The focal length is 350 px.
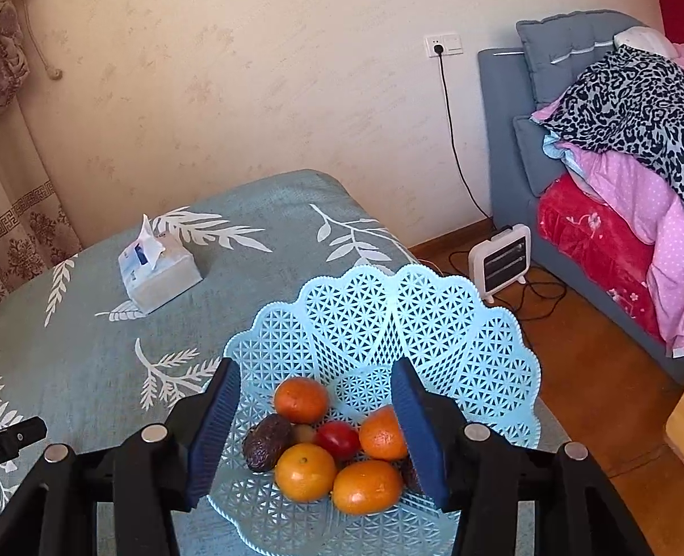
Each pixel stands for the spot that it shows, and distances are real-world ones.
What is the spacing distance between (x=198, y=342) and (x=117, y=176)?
0.975 metres

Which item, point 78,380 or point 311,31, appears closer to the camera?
point 78,380

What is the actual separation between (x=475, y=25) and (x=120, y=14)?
1333 mm

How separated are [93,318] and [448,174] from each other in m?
1.393

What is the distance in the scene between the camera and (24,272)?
0.654 metres

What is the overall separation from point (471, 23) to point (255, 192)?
4.116 feet

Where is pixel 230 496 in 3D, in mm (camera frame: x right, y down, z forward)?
(-62, 127, 167)

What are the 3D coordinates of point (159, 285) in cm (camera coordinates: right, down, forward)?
(-22.1, 1.0, 38.3)

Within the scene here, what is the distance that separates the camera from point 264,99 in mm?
1032

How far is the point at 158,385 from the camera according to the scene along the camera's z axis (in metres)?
0.295

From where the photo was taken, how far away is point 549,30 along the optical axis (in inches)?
37.15

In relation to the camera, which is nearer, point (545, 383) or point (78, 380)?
point (78, 380)

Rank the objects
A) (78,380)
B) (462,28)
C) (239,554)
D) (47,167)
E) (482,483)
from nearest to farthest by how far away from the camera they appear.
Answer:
1. (482,483)
2. (239,554)
3. (78,380)
4. (47,167)
5. (462,28)

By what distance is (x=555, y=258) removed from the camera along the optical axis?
1.223 metres

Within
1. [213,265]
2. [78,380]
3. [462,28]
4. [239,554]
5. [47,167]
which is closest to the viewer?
[239,554]

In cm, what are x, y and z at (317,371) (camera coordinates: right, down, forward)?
(-1.9, 7.4, 27.0)

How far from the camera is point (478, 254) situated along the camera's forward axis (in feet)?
3.867

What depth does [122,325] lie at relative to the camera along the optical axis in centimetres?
37.7

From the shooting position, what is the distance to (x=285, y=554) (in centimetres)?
13.3

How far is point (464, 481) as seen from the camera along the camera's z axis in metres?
0.066

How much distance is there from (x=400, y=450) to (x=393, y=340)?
3.99 inches

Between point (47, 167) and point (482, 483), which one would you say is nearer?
point (482, 483)

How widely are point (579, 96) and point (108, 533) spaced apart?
163.8 cm
